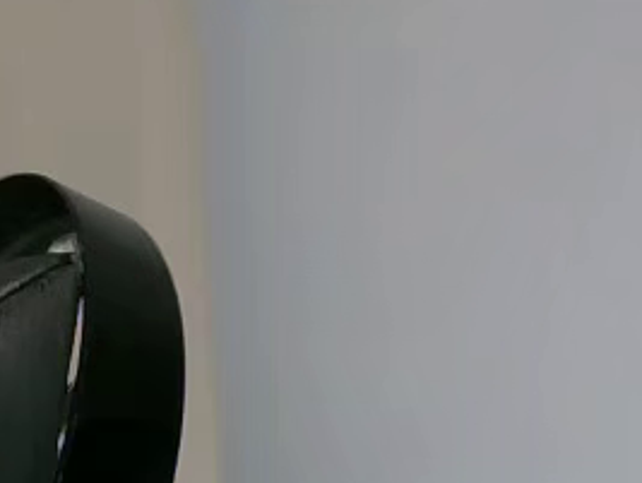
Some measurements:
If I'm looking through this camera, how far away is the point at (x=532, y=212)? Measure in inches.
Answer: The camera is 33.0 inches from the point at (x=532, y=212).
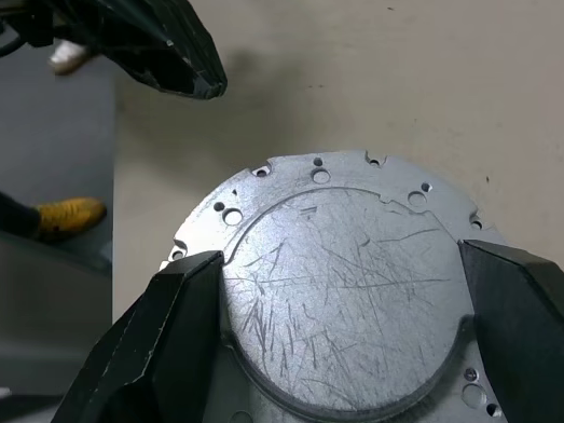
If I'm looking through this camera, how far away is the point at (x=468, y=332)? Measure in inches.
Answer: The camera is 3.5 inches from the point at (x=468, y=332).
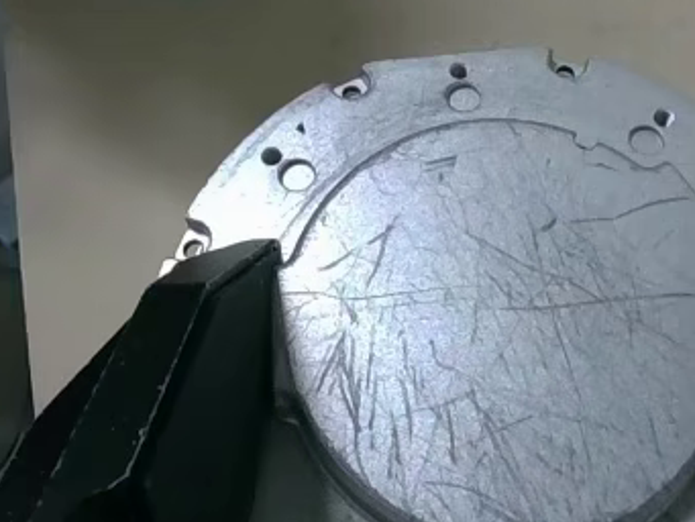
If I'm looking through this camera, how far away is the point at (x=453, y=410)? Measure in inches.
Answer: The camera is 3.5 inches from the point at (x=453, y=410).
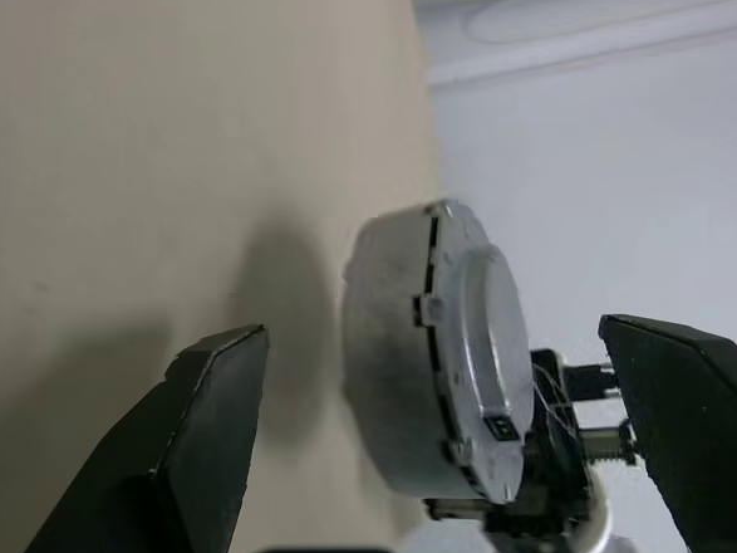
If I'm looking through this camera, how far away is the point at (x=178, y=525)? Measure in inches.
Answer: The camera is 2.5 inches from the point at (x=178, y=525).
